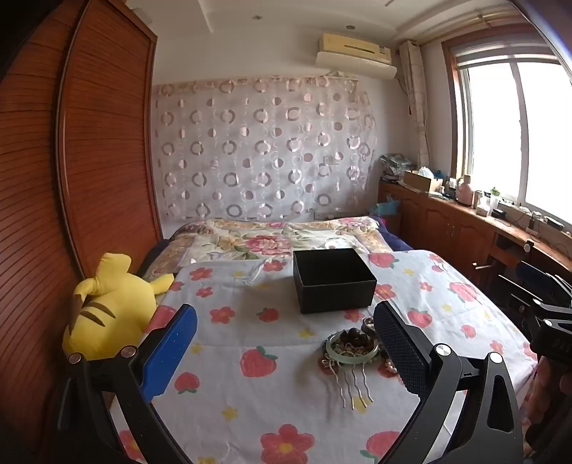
less depth (the spot at [244, 85] vs the spot at [371, 151]) = spot at [244, 85]
proximity winner the spot at [318, 73] vs the spot at [452, 148] = spot at [452, 148]
depth of the spot at [306, 215] (meters) = 2.3
viewer distance to the spot at [187, 95] (meters) = 1.6
range to the spot at [191, 119] (meters) = 1.8
distance from the spot at [244, 85] to the spot at [318, 73] (meters) = 0.8
